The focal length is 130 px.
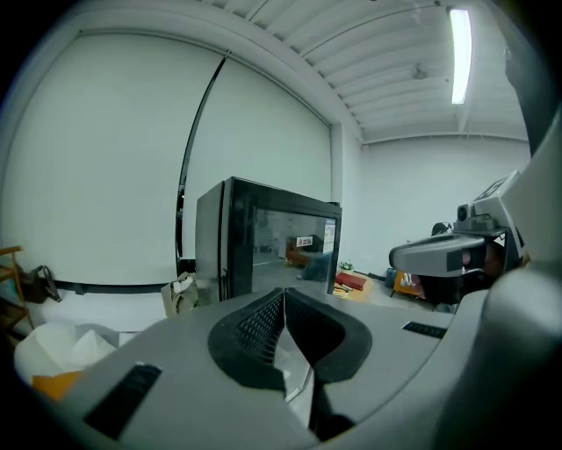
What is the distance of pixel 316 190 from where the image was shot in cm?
161.5

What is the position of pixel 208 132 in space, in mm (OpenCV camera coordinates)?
(-542, -675, 790)

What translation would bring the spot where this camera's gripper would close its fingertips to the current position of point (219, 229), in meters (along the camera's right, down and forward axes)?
(-0.113, -0.043, 0.102)

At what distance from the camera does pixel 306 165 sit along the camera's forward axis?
1.464 meters

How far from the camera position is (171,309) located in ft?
1.783

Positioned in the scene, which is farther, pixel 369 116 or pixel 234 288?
pixel 369 116

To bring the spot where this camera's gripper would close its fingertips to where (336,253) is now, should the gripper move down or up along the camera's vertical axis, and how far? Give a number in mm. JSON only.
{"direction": "down", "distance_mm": 49}

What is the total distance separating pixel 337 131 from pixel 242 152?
64.40 inches

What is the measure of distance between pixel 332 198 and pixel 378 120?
182.9 cm

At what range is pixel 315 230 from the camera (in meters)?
0.330

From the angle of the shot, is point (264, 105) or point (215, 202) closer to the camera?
point (215, 202)

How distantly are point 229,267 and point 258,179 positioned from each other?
1.023 metres

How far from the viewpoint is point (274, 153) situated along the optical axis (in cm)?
117.6

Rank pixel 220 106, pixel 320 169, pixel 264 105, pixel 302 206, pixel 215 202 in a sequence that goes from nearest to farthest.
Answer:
pixel 215 202 → pixel 302 206 → pixel 220 106 → pixel 264 105 → pixel 320 169

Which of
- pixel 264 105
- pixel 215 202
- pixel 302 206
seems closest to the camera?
pixel 215 202

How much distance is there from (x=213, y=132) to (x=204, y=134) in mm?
76

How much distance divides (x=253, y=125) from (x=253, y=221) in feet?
3.936

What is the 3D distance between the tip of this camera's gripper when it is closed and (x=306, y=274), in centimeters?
23.3

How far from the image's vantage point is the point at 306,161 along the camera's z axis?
146.9 centimetres

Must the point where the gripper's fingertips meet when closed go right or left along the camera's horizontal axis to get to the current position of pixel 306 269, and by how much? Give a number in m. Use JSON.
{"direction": "right", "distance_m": 0.054}

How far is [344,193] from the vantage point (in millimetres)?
1745

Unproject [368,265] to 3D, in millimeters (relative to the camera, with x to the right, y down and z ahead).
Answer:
(1644, 805, 2214)

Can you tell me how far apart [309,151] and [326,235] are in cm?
146.5

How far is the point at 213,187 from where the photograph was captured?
0.252 m

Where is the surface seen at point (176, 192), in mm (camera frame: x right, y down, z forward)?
(-676, -204, 711)

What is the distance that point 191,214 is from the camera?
80.5cm

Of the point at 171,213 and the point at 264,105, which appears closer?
the point at 171,213
